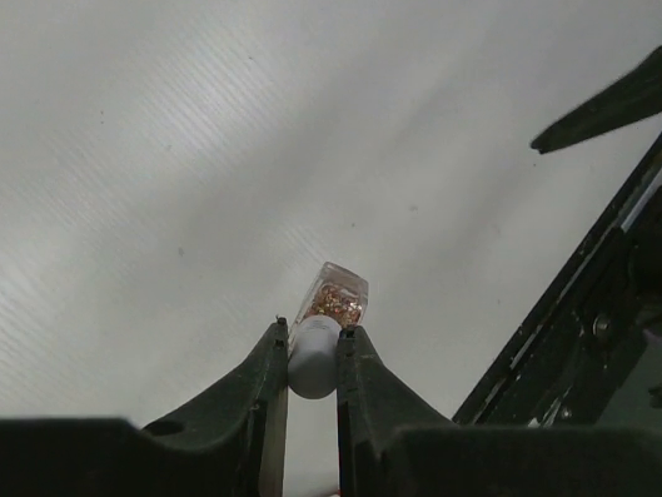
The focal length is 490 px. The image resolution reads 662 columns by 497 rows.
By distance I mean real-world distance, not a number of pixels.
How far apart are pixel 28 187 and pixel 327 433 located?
0.859 ft

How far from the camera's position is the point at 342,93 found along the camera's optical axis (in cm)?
37.9

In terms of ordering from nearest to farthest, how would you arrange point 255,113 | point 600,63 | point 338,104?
point 255,113, point 338,104, point 600,63

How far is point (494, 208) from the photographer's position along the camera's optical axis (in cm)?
44.4

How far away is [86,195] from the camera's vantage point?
0.304 m

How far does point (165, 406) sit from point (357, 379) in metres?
0.263

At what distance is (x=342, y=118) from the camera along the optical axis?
379mm

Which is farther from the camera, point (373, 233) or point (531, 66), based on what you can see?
point (531, 66)

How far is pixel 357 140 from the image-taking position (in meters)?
0.385

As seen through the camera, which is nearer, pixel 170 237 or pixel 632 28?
pixel 170 237

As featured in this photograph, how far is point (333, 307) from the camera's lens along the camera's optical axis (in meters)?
0.165

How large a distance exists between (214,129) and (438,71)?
200mm

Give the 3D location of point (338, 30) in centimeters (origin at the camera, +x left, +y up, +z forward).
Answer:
(-0.6, 16.5, 37.9)

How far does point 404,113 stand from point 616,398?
387 millimetres

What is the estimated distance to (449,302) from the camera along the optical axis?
42.1cm

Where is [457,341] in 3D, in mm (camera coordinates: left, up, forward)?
(-111, -81, 424)

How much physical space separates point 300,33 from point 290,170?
0.101 meters

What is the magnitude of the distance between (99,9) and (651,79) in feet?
1.003

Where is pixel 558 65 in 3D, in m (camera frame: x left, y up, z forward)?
(-0.222, 0.178, 0.480)

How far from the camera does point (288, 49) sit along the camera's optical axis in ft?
1.185

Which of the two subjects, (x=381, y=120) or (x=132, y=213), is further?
(x=381, y=120)

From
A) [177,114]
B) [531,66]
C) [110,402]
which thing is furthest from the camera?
[531,66]

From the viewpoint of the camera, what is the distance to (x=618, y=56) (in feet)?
1.702
